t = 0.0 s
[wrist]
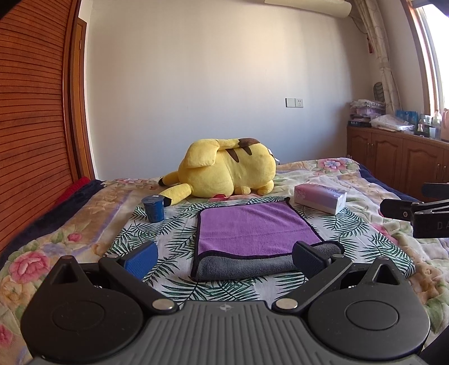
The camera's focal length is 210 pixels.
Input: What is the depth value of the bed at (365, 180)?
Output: 0.90 metres
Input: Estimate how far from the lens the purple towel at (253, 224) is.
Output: 0.54 metres
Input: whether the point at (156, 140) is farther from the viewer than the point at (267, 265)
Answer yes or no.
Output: yes
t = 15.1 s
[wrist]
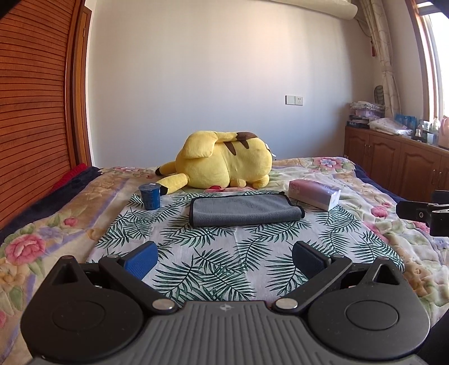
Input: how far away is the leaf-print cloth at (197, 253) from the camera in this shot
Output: 0.41 metres
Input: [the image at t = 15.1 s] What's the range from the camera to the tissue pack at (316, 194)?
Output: 0.60 metres
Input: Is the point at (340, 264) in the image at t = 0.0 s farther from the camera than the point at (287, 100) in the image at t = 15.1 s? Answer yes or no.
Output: no
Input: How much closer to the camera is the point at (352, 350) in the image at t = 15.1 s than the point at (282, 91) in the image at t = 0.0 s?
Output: 1.63 metres
